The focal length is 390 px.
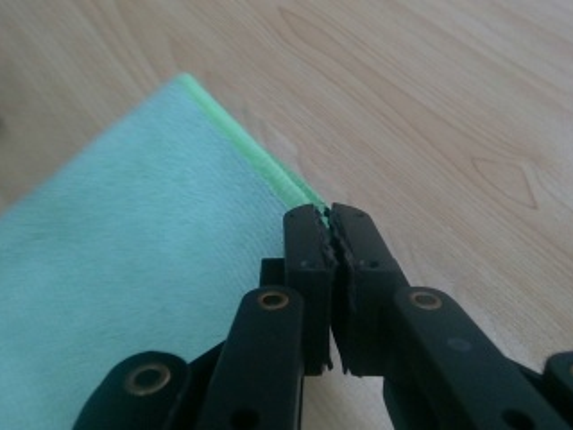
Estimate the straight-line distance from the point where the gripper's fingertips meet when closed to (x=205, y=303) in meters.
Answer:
0.044

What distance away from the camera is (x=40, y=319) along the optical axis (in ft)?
0.423

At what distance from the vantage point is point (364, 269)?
7.7 centimetres

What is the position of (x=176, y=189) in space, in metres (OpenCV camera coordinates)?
(-0.044, -0.010, 0.156)

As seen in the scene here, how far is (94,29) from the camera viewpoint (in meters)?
0.202

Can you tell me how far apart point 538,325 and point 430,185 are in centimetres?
6.4

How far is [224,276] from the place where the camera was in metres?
0.131

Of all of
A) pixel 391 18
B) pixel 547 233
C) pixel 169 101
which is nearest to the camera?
pixel 547 233

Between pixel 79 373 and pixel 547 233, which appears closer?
pixel 79 373

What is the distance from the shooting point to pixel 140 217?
0.150 m

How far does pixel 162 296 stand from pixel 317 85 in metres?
0.117

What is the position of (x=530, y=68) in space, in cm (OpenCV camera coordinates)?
(11.5, -6.9, 18.1)

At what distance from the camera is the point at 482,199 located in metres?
0.156

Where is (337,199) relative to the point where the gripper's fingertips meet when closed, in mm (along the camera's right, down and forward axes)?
(11, -13, 46)

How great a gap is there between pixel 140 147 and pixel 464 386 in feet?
0.504

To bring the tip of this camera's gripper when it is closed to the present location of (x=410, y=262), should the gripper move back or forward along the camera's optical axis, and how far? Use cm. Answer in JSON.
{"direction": "forward", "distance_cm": 3.5}

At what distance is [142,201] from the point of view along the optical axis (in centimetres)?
15.5

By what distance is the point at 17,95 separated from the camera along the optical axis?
0.187 meters

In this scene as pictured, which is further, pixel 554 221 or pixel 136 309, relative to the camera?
pixel 554 221

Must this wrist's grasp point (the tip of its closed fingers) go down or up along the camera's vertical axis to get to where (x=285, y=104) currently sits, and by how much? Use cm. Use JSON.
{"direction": "up", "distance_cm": 5.7}

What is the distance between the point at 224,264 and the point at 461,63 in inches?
5.76

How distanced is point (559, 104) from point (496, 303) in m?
0.100

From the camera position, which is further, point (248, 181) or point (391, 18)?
point (391, 18)

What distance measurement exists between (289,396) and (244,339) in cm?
1.4

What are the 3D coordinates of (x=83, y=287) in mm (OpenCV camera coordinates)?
(-70, 25, 135)

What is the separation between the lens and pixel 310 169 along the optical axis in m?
0.165

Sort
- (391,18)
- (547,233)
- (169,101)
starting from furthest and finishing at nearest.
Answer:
(391,18) > (169,101) > (547,233)
